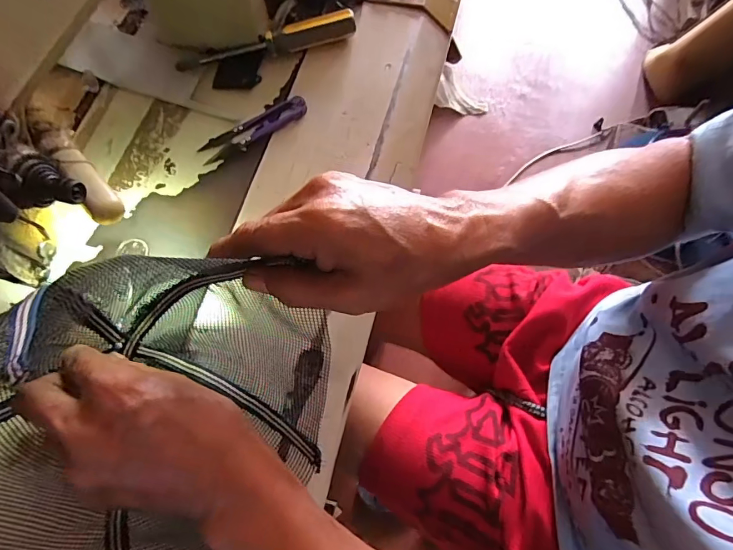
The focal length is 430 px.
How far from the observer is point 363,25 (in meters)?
0.42

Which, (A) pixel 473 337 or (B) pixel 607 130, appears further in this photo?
(B) pixel 607 130

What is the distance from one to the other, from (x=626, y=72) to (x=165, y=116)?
61.03 inches

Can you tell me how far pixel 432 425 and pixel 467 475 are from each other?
0.170 feet

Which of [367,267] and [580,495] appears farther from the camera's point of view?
[580,495]

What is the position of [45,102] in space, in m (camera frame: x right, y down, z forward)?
(-0.306, -0.164, 0.407)

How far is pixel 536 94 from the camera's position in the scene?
4.578 ft

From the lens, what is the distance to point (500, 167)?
1.29m

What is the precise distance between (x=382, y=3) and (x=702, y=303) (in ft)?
1.25

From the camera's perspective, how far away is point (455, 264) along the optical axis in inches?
8.81

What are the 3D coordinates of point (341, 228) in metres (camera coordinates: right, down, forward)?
(-0.012, -0.021, 0.200)

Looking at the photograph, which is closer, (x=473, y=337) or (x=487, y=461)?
(x=487, y=461)

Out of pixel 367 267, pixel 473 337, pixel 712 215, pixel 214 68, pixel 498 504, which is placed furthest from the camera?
pixel 473 337

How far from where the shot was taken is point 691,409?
278mm

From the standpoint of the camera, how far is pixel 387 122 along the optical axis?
0.38 metres

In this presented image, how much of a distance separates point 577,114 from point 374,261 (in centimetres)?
140.8

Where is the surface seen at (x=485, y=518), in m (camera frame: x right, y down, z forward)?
(0.100, 0.206, 0.366)

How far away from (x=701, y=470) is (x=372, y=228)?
0.22 meters

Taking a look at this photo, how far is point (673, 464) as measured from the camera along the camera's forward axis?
24.6 centimetres

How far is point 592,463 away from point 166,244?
35.8 centimetres

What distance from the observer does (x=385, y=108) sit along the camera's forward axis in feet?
1.27

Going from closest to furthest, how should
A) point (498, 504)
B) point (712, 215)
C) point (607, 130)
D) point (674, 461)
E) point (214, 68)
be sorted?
point (674, 461) → point (712, 215) → point (498, 504) → point (214, 68) → point (607, 130)

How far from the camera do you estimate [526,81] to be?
1409 millimetres
